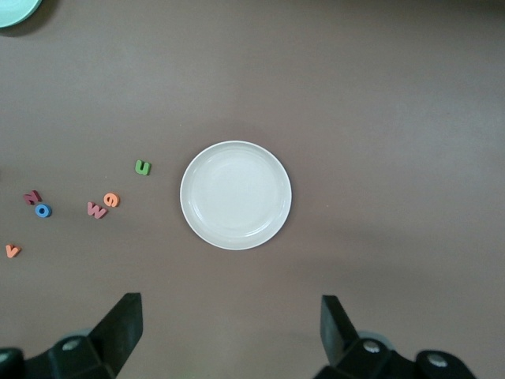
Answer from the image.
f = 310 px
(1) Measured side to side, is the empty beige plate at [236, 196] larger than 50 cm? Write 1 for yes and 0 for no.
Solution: 0
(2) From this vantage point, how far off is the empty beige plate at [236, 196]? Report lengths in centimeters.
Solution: 56.6 cm
